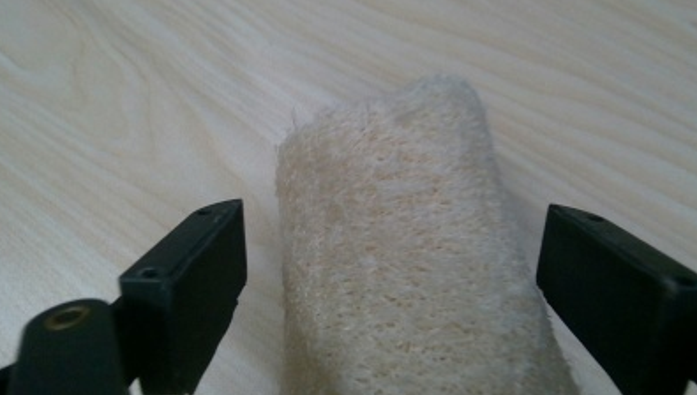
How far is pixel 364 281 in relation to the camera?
7.2 cm

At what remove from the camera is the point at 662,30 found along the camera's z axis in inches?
6.81

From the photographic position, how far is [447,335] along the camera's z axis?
6.6 cm

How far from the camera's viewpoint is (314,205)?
8.3 centimetres

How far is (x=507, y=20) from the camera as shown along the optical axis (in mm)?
173

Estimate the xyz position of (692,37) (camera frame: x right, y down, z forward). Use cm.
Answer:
(15.8, -7.3, 17.2)

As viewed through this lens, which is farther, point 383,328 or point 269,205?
point 269,205

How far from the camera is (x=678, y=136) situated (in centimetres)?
15.3

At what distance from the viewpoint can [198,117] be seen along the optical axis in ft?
0.496

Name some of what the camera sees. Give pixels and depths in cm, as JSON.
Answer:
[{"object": "beige loofah sponge", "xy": [413, 254], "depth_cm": 7.1}]

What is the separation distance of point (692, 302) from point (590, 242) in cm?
2.0

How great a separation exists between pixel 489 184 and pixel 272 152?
0.296 ft

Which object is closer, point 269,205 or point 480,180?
point 480,180

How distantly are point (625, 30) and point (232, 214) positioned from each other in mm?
193

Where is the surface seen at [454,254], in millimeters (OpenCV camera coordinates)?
(19, 11, 70)

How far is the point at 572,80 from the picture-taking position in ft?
0.531

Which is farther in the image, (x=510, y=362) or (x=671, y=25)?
(x=671, y=25)

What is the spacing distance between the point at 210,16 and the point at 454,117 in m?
0.137
